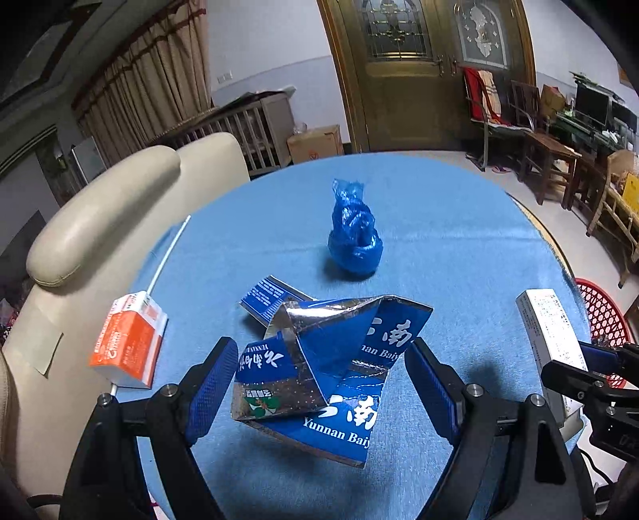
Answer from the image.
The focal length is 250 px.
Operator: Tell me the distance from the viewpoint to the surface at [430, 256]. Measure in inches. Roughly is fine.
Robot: 13
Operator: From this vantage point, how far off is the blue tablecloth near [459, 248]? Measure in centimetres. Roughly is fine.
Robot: 32
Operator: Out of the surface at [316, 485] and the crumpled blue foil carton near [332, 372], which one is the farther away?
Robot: surface at [316, 485]
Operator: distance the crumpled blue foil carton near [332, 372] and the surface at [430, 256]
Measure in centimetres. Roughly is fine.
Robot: 28
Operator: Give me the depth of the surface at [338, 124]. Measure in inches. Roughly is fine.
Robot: 87
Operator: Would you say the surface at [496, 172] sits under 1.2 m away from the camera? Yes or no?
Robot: no
